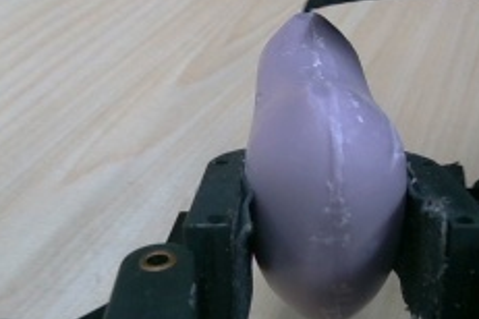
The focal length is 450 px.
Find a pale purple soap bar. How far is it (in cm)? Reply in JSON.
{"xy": [326, 183], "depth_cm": 7.9}
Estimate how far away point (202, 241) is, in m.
0.075
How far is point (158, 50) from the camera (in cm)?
27.5
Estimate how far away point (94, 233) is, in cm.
19.3
